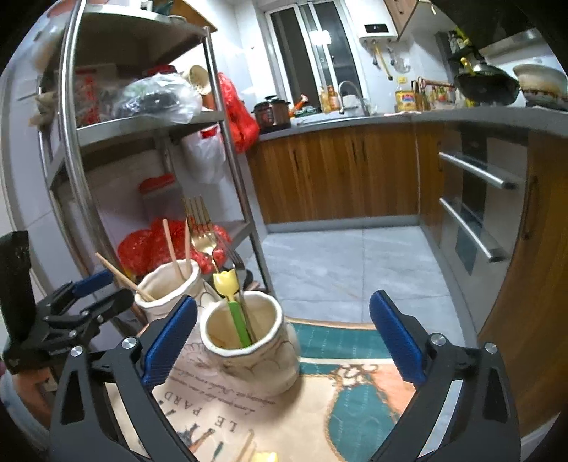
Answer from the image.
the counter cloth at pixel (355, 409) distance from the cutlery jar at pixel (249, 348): 12.8 cm
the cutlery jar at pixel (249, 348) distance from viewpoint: 15.2 cm
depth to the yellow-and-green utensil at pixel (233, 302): 20.3 cm
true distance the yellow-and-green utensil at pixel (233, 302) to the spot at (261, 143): 144.3 cm
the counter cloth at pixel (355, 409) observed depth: 15.6 cm
